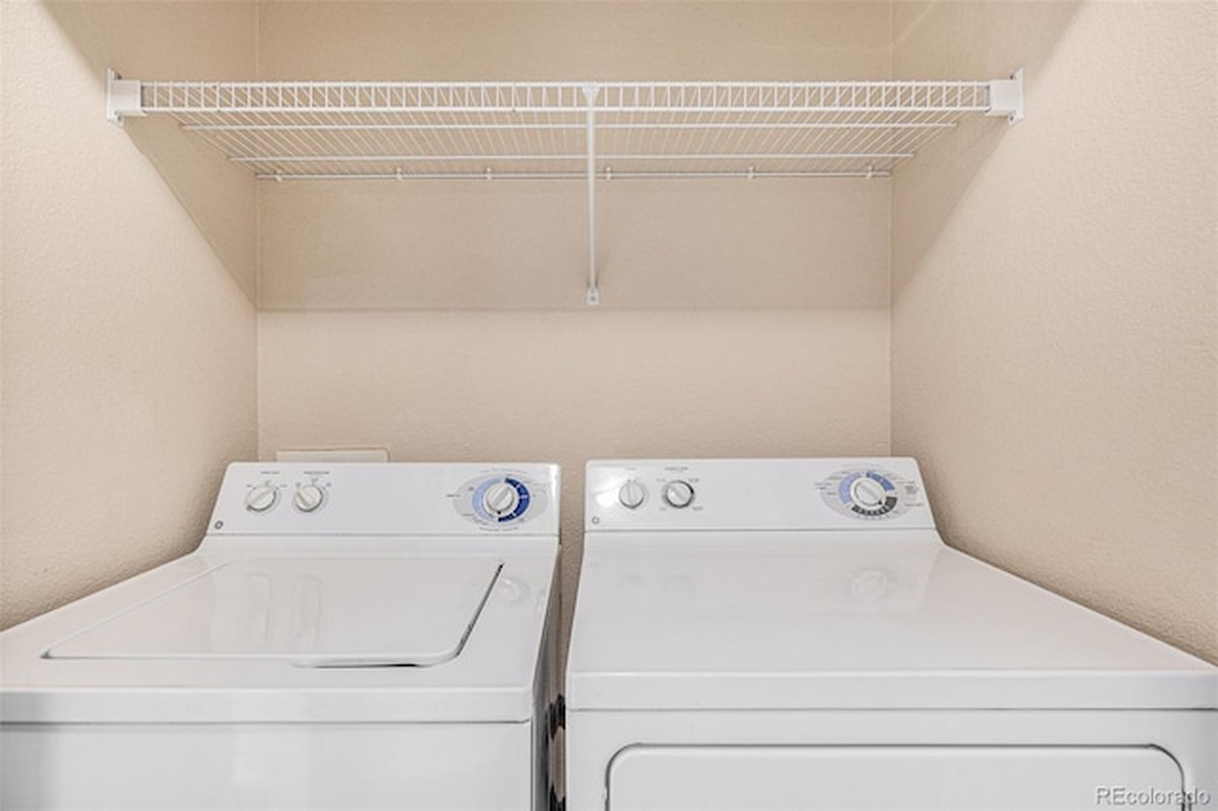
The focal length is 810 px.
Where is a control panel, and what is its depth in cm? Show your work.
Location: (756, 494)
Opposite edges: (589, 494), (923, 494)
Size in the image = 923 − 589 = 334 px
Real size ≈ 59.2 cm
Distance = focal length × real size / size in the image = 810 × 59.2 / 334 = 143.6 cm
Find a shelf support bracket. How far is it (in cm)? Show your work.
Location: (592, 189)
Opposite edges: (590, 82), (592, 305)
Size in the image = √((592 − 590)² + (305 − 82)²) = 223 px
Real size ≈ 39.5 cm
Distance = focal length × real size / size in the image = 810 × 39.5 / 223 = 143.5 cm
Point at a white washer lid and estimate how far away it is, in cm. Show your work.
Location: (303, 612)
Opposite edges: (52, 646), (490, 593)
Size in the image = √((490 − 52)² + (646 − 593)²) = 441 px
Real size ≈ 55.8 cm
Distance = focal length × real size / size in the image = 810 × 55.8 / 441 = 102.5 cm
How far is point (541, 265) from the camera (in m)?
1.67
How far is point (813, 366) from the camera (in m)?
1.68
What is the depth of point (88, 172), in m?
1.16
